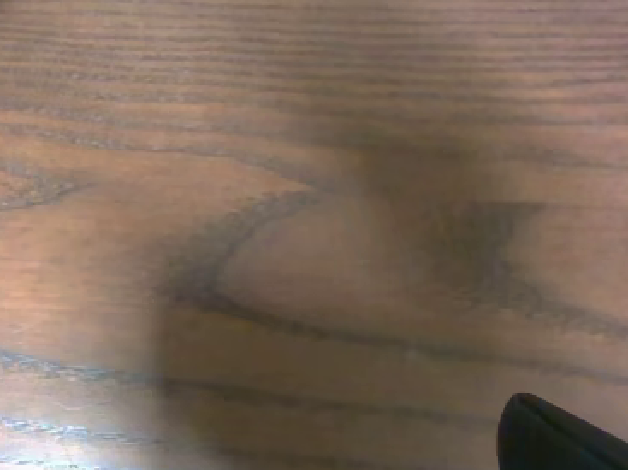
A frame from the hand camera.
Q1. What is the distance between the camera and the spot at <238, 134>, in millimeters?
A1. approx. 199 millimeters

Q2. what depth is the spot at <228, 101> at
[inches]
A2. approx. 8.0 inches

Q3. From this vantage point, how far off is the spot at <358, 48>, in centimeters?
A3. approx. 21.7 centimeters

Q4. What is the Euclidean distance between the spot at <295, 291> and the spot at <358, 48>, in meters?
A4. approx. 0.098 meters

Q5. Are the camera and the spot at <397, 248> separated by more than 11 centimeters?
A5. yes

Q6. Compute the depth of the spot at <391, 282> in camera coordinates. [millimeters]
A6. approx. 192 millimeters

